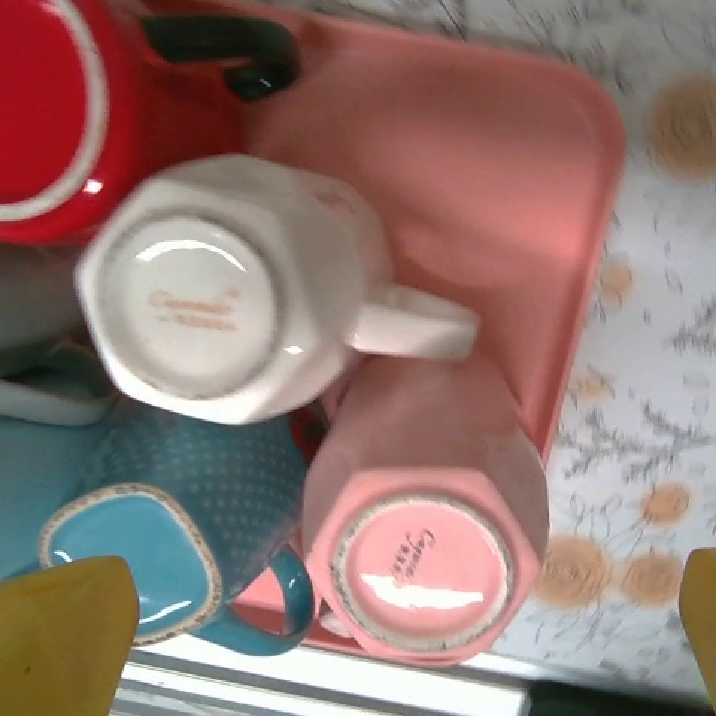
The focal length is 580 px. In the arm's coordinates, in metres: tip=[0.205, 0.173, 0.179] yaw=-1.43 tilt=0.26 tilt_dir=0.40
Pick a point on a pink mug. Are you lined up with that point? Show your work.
Pink mug: pixel (419, 545)
Where the gripper would land: (420, 449)
Offset right in the image ~ 0.000 m
Offset up in the image ~ -0.023 m
Image right, in the arm's axes = (cos(yaw), sin(yaw)) = (cos(-1.43), sin(-1.43)) = (0.140, -0.990)
Image up, in the arm's axes = (-sin(yaw), cos(yaw)) = (0.990, 0.140)
Move = offset right * image right + offset up * image up = 0.000 * (0.140, -0.990) + (-0.023) * (0.990, 0.140) = (-0.023, -0.003) m
New position = tip + move = (0.205, 0.173) + (-0.023, -0.003) = (0.182, 0.170) m
Distance to move = sqrt((-0.023)**2 + (-0.003)**2) = 0.023 m
Lined up (within 0.02 m)? 0.023 >= 0.02, so no
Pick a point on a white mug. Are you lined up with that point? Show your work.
White mug: pixel (203, 305)
Where the gripper would land: (420, 449)
Offset right in the image ~ -0.052 m
Offset up in the image ~ 0.040 m
Image right, in the arm's axes = (cos(yaw), sin(yaw)) = (cos(-1.43), sin(-1.43)) = (0.140, -0.990)
Image up, in the arm's axes = (-sin(yaw), cos(yaw)) = (0.990, 0.140)
Move = offset right * image right + offset up * image up = -0.052 * (0.140, -0.990) + 0.040 * (0.990, 0.140) = (0.032, 0.057) m
New position = tip + move = (0.205, 0.173) + (0.032, 0.057) = (0.237, 0.230) m
Distance to move = sqrt(0.032**2 + 0.057**2) = 0.065 m
Lined up (within 0.02 m)? 0.065 >= 0.02, so no
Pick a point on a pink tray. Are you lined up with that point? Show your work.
Pink tray: pixel (515, 179)
Where the gripper would land: (420, 449)
Offset right in the image ~ 0.035 m
Offset up in the image ~ 0.079 m
Image right, in the arm's axes = (cos(yaw), sin(yaw)) = (cos(-1.43), sin(-1.43)) = (0.140, -0.990)
Image up, in the arm's axes = (-sin(yaw), cos(yaw)) = (0.990, 0.140)
Move = offset right * image right + offset up * image up = 0.035 * (0.140, -0.990) + 0.079 * (0.990, 0.140) = (0.083, -0.024) m
New position = tip + move = (0.205, 0.173) + (0.083, -0.024) = (0.288, 0.149) m
Distance to move = sqrt(0.083**2 + (-0.024)**2) = 0.086 m
Lined up (within 0.02 m)? 0.086 >= 0.02, so no
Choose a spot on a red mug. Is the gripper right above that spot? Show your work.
Red mug: pixel (2, 105)
Where the gripper would land: (420, 449)
Offset right in the image ~ -0.116 m
Offset up in the image ~ 0.093 m
Image right, in the arm's axes = (cos(yaw), sin(yaw)) = (cos(-1.43), sin(-1.43)) = (0.140, -0.990)
Image up, in the arm's axes = (-sin(yaw), cos(yaw)) = (0.990, 0.140)
Move = offset right * image right + offset up * image up = -0.116 * (0.140, -0.990) + 0.093 * (0.990, 0.140) = (0.076, 0.128) m
New position = tip + move = (0.205, 0.173) + (0.076, 0.128) = (0.281, 0.301) m
Distance to move = sqrt(0.076**2 + 0.128**2) = 0.149 m
Lined up (within 0.02 m)? 0.149 >= 0.02, so no
